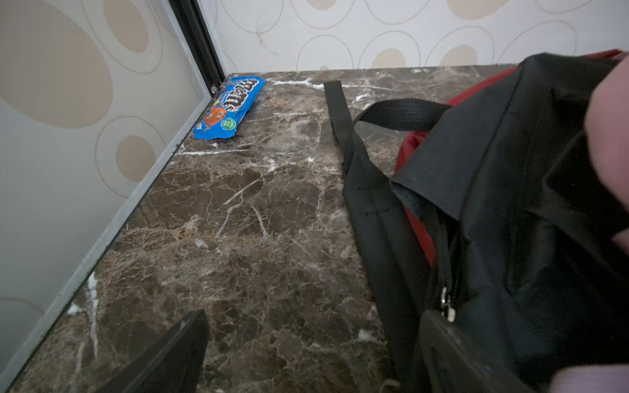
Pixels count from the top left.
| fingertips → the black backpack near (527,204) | 132 millimetres |
